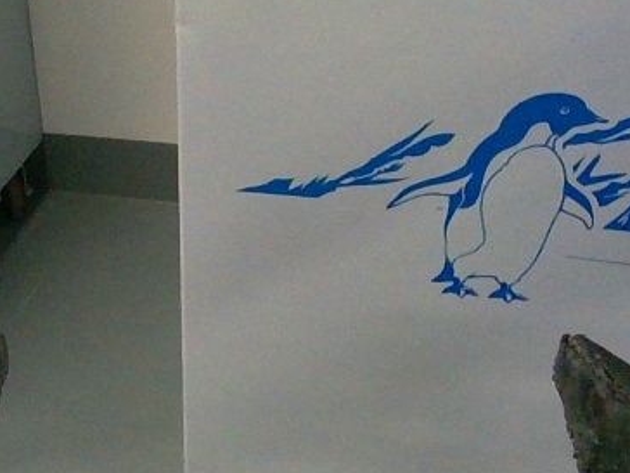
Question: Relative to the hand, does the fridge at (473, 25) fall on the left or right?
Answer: right

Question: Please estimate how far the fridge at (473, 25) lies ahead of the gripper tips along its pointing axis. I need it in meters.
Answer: 0.249

